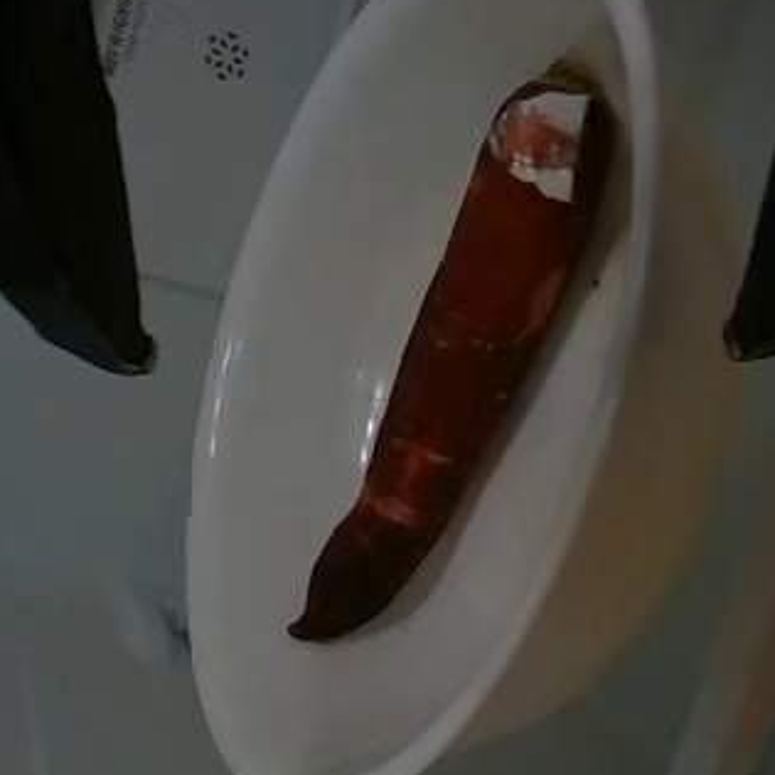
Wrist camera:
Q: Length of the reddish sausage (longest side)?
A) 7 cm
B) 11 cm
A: B
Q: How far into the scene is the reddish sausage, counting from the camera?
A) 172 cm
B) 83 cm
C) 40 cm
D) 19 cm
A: D
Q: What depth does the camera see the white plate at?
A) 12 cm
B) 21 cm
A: B
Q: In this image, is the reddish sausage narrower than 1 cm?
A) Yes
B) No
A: B
